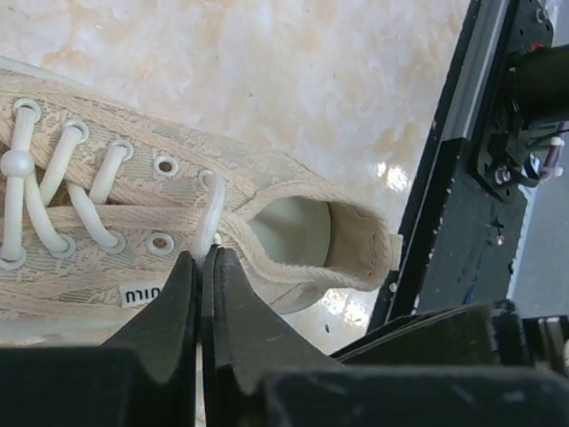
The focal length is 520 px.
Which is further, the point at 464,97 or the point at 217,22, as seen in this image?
the point at 464,97

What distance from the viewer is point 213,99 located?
0.268m

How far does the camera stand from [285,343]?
0.085m

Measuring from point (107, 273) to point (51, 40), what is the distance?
0.368ft

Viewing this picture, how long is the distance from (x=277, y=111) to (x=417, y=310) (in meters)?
0.186

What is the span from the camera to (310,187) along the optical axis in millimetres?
198

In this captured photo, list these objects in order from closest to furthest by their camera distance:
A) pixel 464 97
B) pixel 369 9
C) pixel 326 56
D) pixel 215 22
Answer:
1. pixel 215 22
2. pixel 326 56
3. pixel 369 9
4. pixel 464 97

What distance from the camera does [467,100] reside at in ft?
1.455

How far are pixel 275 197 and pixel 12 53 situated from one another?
12.2cm

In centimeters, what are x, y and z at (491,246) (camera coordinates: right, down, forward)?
(16.9, 2.7, 46.1)

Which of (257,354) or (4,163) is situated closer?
(257,354)

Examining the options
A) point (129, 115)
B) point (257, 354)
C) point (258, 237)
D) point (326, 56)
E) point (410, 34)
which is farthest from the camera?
point (410, 34)

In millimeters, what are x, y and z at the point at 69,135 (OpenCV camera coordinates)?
(-66, -24, 153)

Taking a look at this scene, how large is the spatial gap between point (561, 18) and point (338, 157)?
38.3 centimetres

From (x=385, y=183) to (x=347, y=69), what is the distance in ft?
0.272

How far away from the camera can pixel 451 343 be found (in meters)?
0.186

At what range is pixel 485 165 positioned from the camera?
0.447 m

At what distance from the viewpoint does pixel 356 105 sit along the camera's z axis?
1.148ft

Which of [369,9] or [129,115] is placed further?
[369,9]

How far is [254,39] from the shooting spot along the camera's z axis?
0.942 ft

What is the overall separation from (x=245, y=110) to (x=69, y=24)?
0.339 feet

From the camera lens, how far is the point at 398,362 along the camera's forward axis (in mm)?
207

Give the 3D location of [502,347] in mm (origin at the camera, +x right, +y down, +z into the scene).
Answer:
(65, 40, 169)
